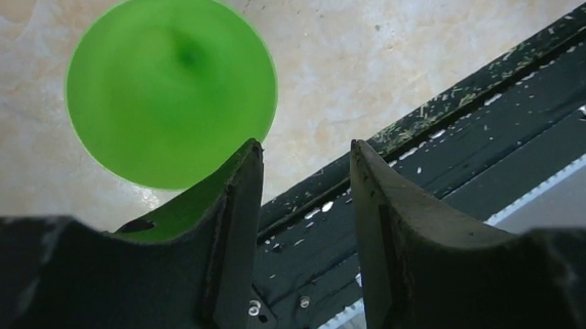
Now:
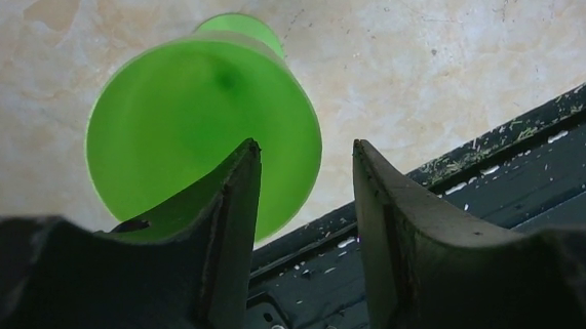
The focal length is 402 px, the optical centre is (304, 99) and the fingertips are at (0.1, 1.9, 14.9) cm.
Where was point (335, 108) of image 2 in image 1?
[291, 84]
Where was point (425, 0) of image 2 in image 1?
out of view
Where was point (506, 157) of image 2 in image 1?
[450, 121]
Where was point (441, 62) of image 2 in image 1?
[385, 36]
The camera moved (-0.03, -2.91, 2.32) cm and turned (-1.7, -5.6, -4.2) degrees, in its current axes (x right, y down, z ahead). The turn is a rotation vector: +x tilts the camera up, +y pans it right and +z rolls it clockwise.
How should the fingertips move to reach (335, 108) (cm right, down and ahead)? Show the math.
Match in image 1: (291, 84)
Lens distortion: small
Corrected for the turn = (291, 84) rotated by (1.7, 5.6, 4.2) degrees = (332, 73)
Shift in y = 73 − 108 = -35 px
Pixels from centre = 73 − 99 = -26 px
Depth = (focal length × move down − pixels from centre × move ahead) / shift = (402 × (-2.91) − (-26) × 2.32) / (-35) = (-1169.82 − (-60.32)) / (-35) = -1109.5 / (-35) = 31.7 cm
Right of the camera = (x − centre x) × depth / focal length = (335 − 304) × 31.7 / 402 = 2.4 cm
Down from the camera = (y − centre y) × depth / focal length = (108 − 99) × 31.7 / 402 = 0.7 cm
Offset = (right, down, depth) − fingertips = (2.4, 0.7, 31.7) − (0.1, 1.9, 14.9) = (2.3, -1.2, 16.8) cm
If I closed now, would that point be between the fingertips? no
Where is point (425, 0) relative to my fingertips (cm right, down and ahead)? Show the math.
Match in image 1: out of view, so can't triangulate
Depth by eye ≈ 30.0 cm
Right of the camera = (x − centre x) × depth / focal length = (425 − 304) × 30.0 / 402 = 9.0 cm
Down from the camera = (y − centre y) × depth / focal length = (0 − 99) × 30.0 / 402 = -7.4 cm
Offset = (right, down, depth) − fingertips = (9.0, -7.4, 30.0) − (0.1, 1.9, 14.9) = (8.9, -9.3, 15.1) cm
If I closed now, would that point be between the fingertips? no
